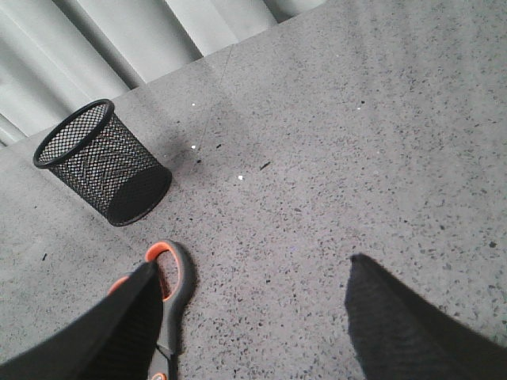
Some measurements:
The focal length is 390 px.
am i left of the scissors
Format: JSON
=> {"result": false}
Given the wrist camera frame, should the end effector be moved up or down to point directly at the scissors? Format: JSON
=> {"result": "down"}
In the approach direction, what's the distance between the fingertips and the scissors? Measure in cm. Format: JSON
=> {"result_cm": 9.6}
